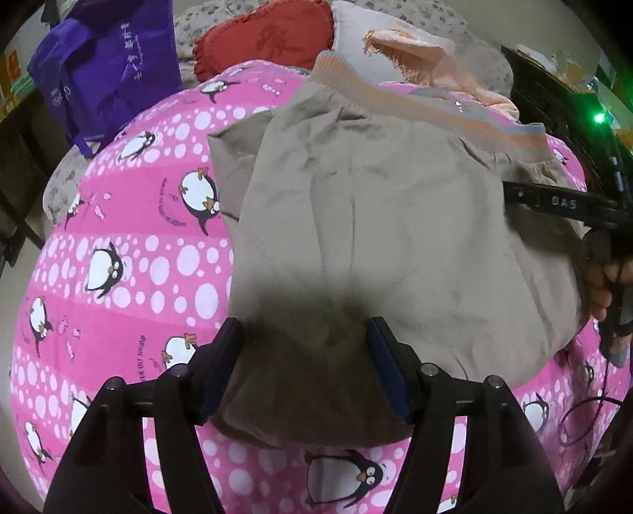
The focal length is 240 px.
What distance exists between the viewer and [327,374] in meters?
0.101

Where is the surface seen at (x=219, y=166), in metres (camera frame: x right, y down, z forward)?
(-0.053, -0.058, 0.139)

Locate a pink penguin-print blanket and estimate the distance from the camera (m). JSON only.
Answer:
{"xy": [131, 256], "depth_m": 0.160}

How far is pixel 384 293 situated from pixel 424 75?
638mm

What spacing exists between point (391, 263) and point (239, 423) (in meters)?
0.110

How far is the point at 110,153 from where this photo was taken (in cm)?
19.8

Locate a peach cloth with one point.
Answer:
[427,51]

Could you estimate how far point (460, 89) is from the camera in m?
0.417

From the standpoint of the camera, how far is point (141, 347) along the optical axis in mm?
136

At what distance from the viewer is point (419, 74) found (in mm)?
439

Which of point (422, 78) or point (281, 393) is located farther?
point (422, 78)

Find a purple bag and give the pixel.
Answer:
(106, 67)

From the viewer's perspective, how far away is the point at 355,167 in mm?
142

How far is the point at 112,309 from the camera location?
0.466 ft

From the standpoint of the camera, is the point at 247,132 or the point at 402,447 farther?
the point at 247,132

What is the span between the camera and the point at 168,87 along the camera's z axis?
353mm

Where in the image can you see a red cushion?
(266, 40)

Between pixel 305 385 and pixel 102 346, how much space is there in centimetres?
15.7

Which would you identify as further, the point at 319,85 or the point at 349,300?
the point at 319,85

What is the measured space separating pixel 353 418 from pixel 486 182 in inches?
7.00

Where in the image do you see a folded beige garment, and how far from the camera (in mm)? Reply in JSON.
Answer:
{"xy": [375, 221], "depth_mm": 130}

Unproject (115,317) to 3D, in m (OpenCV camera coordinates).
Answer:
(-0.142, 0.044, 0.140)
